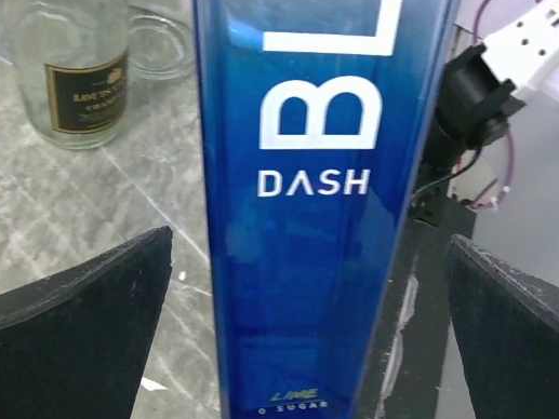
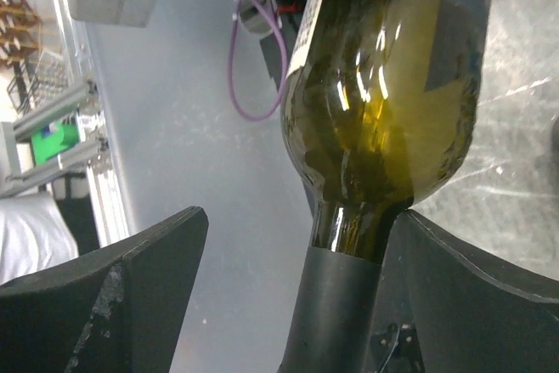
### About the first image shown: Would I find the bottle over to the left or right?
left

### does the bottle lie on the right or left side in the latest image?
right

